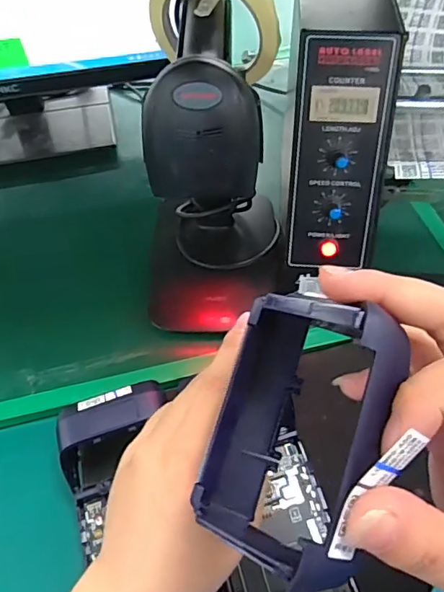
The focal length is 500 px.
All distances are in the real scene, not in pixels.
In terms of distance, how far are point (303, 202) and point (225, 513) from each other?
264 millimetres

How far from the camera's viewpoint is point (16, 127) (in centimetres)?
62.5

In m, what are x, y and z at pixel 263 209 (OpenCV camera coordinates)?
(0.043, -0.089, 0.502)

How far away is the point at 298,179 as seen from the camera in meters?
0.38

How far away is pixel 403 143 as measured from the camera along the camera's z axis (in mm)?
379

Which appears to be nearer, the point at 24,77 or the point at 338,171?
the point at 338,171

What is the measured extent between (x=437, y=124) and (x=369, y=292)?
0.977ft

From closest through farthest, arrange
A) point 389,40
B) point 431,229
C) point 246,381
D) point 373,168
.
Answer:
point 246,381 < point 389,40 < point 373,168 < point 431,229

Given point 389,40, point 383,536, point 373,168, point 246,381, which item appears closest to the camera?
point 383,536

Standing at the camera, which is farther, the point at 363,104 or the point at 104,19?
the point at 104,19

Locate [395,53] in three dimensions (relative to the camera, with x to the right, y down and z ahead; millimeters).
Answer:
(119, -166, 327)

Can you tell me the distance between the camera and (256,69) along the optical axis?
0.37 metres

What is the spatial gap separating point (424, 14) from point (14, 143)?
48.9 centimetres

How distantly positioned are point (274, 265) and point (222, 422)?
0.979 ft

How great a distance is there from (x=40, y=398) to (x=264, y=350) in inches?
11.52

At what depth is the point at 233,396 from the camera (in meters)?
0.19

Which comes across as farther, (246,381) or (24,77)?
(24,77)

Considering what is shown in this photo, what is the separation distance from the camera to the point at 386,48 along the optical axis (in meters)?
0.33

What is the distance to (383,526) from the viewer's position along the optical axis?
0.12 m

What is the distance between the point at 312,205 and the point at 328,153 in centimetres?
4.3

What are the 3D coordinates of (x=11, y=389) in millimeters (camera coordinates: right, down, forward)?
(-175, 77, 425)

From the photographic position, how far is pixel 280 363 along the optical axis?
7.58 inches

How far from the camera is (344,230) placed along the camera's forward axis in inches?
15.49
